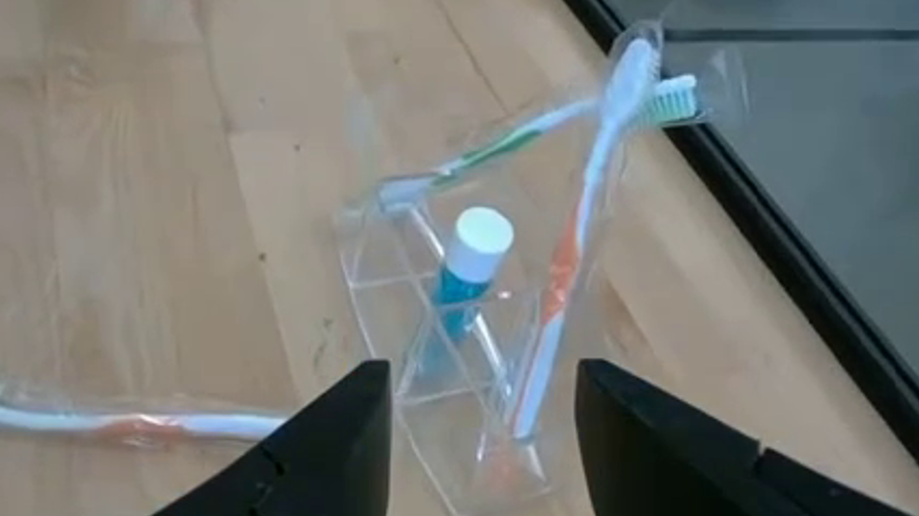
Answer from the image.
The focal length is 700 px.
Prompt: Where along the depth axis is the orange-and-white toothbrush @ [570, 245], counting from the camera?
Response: About 26.1 cm.

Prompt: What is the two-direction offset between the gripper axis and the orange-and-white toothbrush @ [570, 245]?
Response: 4.7 cm to the right, then 2.9 cm down.

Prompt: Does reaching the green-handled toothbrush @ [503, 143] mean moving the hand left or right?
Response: Right.

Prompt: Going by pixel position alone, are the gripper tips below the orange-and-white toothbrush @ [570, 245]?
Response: Yes.

